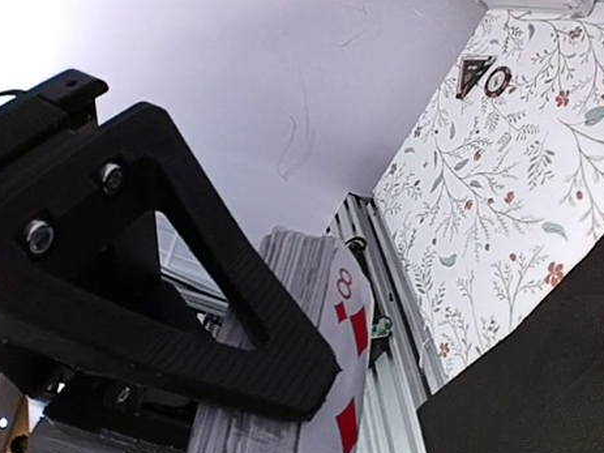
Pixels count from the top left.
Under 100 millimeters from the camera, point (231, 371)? yes
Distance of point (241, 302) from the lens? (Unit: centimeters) 8.8 centimeters
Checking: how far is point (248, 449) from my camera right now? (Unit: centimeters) 7.4 centimeters
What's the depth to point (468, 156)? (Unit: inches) 17.8 inches
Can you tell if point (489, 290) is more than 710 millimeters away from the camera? no
